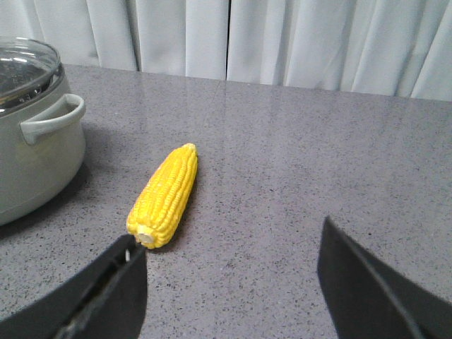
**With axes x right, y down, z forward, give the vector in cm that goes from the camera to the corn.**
(-6.7, 5.2, 34.8)

